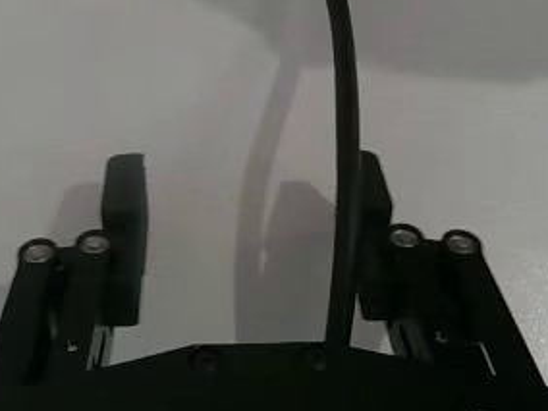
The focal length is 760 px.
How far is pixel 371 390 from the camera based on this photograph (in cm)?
11.2

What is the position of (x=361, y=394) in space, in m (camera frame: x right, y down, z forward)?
(0.012, 0.026, 0.111)

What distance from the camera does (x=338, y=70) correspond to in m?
0.18

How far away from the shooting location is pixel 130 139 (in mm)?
183

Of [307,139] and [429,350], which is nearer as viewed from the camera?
[429,350]

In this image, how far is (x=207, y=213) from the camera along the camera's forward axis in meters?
0.18

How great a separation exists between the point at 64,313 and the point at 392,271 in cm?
6.2

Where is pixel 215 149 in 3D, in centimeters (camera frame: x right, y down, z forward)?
(-1.5, -1.4, 18.5)

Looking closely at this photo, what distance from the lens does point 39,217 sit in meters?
0.17

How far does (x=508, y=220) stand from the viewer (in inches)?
7.11

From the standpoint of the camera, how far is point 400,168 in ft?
0.60

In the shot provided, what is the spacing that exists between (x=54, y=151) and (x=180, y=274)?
4.3cm

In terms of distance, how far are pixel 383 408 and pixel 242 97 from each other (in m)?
0.10

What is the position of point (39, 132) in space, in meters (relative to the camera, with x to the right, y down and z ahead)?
(-0.057, -0.018, 0.180)

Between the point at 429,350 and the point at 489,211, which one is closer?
the point at 429,350

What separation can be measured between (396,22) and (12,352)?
126 millimetres

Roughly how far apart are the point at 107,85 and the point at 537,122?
0.352 ft

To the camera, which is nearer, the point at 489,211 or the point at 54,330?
the point at 54,330

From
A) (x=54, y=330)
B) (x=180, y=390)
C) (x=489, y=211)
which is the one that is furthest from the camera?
(x=489, y=211)

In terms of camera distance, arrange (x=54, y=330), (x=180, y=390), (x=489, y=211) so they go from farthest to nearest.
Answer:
1. (x=489, y=211)
2. (x=54, y=330)
3. (x=180, y=390)

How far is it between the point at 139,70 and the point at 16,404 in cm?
10.4

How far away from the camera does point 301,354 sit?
116 millimetres

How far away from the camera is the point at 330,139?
0.19 metres
